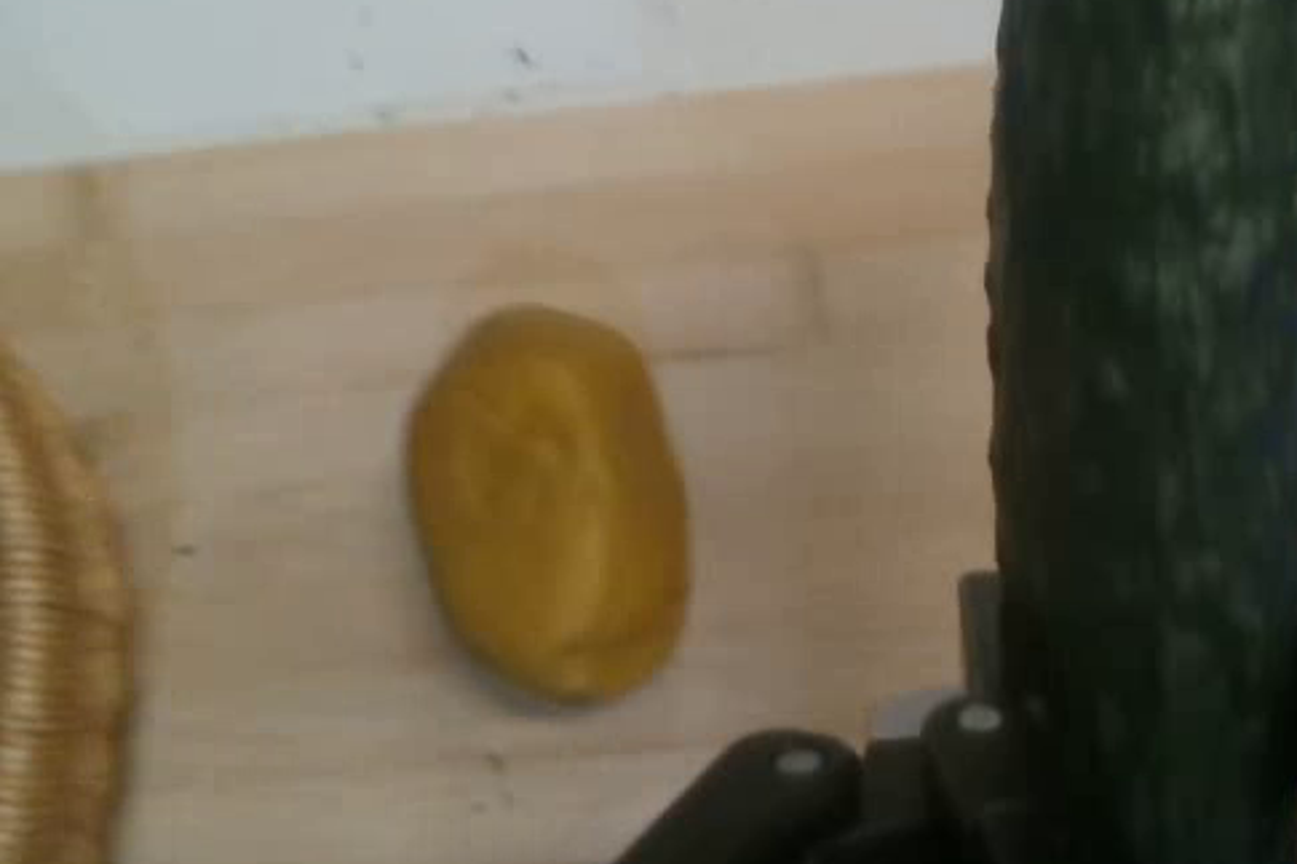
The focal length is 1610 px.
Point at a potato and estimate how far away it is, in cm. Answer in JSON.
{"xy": [546, 501], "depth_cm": 34.4}
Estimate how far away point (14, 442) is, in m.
0.368
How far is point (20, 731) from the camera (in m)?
0.354
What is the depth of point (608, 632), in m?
0.344
